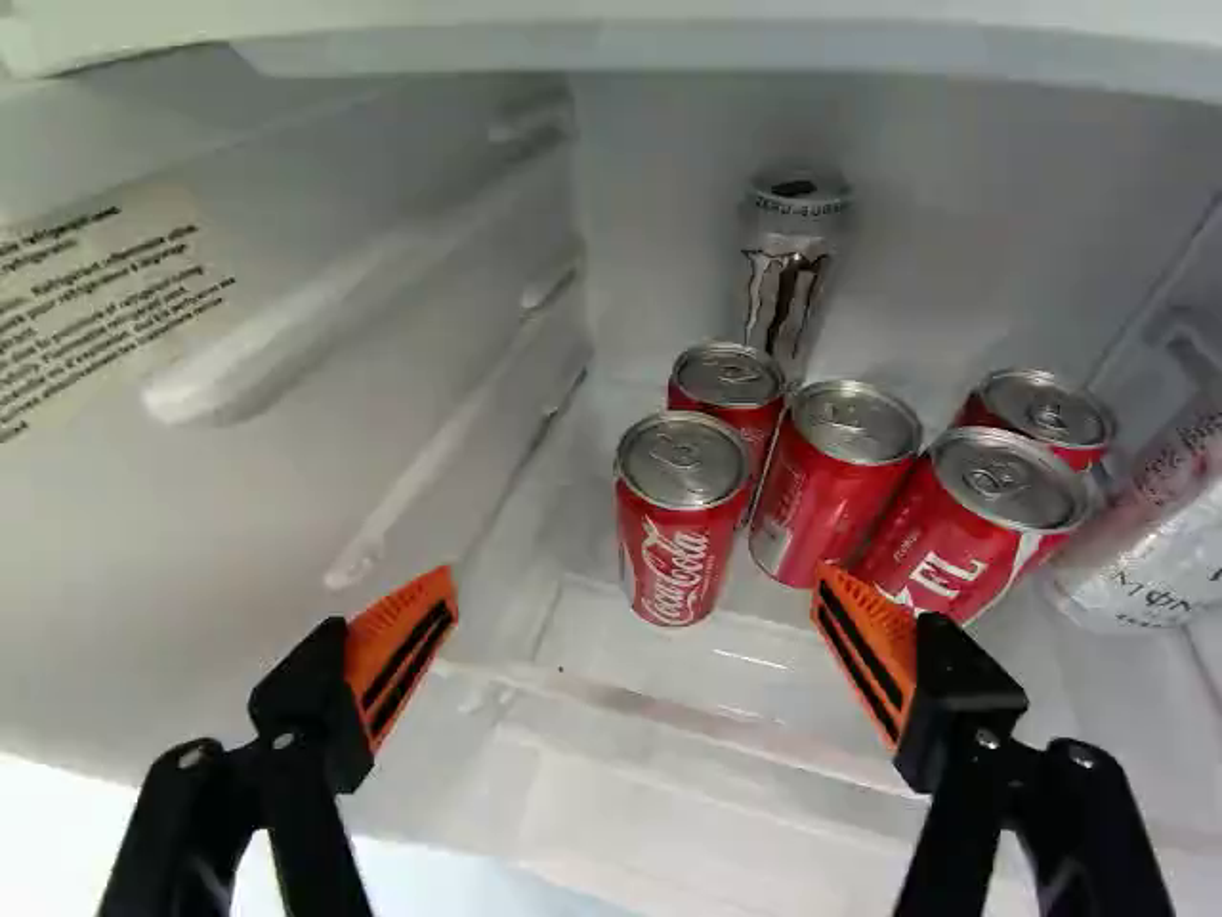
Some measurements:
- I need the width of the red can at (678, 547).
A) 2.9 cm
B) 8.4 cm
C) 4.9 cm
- C) 4.9 cm
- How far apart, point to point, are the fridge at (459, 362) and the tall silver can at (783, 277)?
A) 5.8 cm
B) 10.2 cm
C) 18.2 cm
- C) 18.2 cm
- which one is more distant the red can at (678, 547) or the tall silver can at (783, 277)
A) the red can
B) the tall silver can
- B) the tall silver can
